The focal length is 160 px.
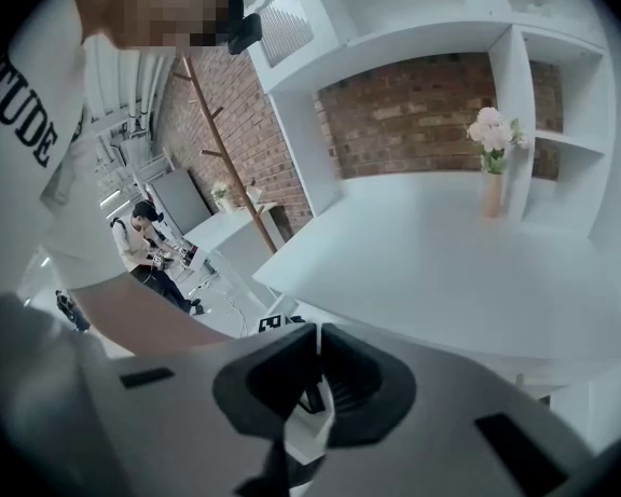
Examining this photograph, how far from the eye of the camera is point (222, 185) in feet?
4.427

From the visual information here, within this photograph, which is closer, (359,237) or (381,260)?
(381,260)

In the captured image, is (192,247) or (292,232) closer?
(292,232)

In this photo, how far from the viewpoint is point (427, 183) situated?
0.525 metres

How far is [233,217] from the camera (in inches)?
53.13

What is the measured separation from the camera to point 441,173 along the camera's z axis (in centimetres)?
48.0

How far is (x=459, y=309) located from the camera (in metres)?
0.212

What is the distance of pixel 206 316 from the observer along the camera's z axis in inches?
61.46

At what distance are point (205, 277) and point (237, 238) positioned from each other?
5.547 ft

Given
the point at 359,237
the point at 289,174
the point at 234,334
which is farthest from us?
the point at 234,334

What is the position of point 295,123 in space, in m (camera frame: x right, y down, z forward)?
(-0.060, -0.470, 0.524)

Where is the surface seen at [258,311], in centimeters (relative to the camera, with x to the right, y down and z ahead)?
(-47.9, 56.9, 140.7)

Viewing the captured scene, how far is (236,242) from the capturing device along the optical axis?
1.012 meters

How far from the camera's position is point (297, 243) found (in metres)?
0.569

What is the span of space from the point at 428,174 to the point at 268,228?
3.419ft

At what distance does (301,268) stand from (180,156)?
100.71 inches

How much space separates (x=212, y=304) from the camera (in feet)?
5.524

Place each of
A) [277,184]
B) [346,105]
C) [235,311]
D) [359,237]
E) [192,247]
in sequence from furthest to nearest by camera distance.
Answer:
[192,247]
[235,311]
[277,184]
[346,105]
[359,237]

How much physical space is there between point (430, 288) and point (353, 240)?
25.2 cm

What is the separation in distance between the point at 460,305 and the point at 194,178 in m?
2.698

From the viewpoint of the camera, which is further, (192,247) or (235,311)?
(192,247)

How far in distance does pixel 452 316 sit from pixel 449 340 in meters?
0.045

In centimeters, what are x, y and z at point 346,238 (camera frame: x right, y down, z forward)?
(11.1, -3.0, 49.2)
